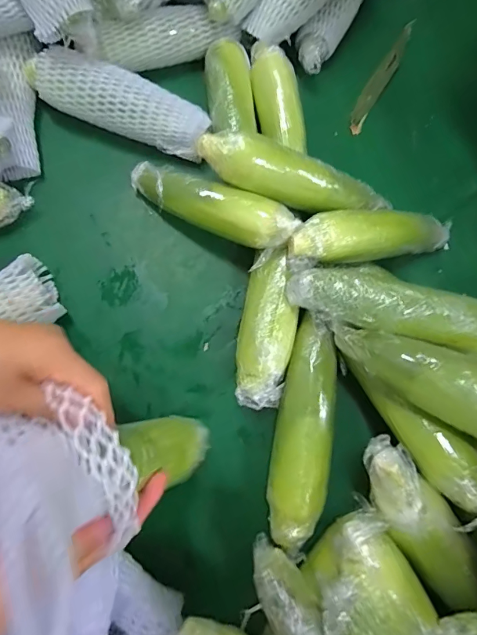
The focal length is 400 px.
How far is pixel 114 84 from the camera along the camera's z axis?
1.360 ft

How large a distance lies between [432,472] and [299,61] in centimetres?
48.3

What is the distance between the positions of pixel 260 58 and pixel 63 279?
14.07 inches

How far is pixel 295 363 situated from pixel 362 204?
0.189m

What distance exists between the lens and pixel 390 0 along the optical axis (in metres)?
0.517

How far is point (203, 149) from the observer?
382mm

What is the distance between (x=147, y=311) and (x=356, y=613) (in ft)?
1.050

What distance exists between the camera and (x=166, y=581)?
1.404ft

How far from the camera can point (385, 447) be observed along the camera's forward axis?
37.7 centimetres

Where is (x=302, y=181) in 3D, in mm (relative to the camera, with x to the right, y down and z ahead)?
(65, -143, 404)

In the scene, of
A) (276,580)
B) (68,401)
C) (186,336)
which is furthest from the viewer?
(186,336)

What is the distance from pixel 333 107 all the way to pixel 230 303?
0.296m

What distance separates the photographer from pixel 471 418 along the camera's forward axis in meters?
0.338

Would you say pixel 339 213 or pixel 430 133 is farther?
pixel 430 133

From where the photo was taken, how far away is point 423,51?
0.513 metres

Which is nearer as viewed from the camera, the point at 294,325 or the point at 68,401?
the point at 68,401

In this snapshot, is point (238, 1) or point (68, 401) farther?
point (238, 1)

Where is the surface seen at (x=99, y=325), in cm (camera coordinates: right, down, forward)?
(-15.9, 0.6, 45.2)

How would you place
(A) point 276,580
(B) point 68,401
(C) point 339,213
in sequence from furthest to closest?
1. (C) point 339,213
2. (A) point 276,580
3. (B) point 68,401

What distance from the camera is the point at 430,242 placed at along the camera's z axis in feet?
1.493

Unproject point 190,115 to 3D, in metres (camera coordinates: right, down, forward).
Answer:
(-0.056, -0.235, 0.431)

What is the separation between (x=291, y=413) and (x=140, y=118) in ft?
1.184

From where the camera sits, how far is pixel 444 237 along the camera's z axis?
46.6 cm
